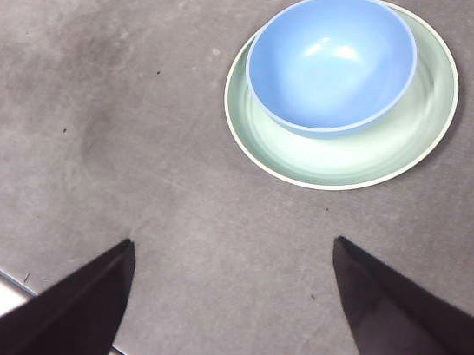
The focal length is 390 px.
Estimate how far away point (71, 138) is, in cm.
42.8
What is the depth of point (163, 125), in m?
0.406
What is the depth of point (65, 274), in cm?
36.4
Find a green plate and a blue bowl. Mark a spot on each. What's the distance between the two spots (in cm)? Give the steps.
Green plate: at (364, 158), depth ≈ 33.5 cm
Blue bowl: at (332, 62), depth ≈ 38.3 cm
Difference across the image ≈ 9.5 cm
Depth difference = 38.3 - 33.5 = 4.8 cm
Distance = √(difference across the image² + depth difference²) = √(9.5² + 4.8²) = 10.6 cm
